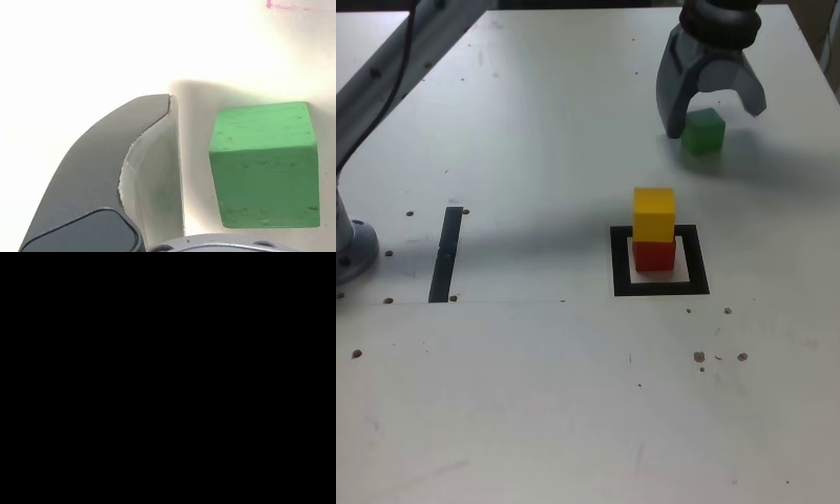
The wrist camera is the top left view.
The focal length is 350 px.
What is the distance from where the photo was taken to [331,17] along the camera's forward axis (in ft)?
0.45

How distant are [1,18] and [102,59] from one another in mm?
55

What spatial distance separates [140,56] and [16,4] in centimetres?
6.5

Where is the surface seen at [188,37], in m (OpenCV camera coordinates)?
(0.009, -0.040, 0.156)

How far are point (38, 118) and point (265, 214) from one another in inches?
5.27

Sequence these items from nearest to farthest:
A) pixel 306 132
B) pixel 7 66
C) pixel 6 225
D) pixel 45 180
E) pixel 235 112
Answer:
1. pixel 306 132
2. pixel 235 112
3. pixel 7 66
4. pixel 45 180
5. pixel 6 225

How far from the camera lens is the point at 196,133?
17.8cm

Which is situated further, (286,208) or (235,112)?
(235,112)

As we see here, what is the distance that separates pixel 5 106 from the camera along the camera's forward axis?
19.9 centimetres

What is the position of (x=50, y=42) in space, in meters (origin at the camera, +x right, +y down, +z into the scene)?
(-0.058, -0.042, 0.173)

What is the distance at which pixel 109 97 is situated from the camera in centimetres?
18.0

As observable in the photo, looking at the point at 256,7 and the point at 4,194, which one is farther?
the point at 4,194

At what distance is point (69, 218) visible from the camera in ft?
0.24

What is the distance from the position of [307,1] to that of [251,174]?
73 mm

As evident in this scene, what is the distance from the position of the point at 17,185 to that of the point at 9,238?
5.5cm

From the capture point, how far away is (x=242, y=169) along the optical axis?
0.13m

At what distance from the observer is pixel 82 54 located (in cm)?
17.2

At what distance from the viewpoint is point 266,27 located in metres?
0.15

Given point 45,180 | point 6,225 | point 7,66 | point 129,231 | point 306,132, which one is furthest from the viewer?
point 6,225

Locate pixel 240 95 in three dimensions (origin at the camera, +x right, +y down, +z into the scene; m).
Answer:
(0.034, -0.014, 0.163)

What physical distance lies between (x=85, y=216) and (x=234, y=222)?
0.08m

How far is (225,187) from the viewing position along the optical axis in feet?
0.44

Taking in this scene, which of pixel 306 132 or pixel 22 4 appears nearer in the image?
pixel 306 132
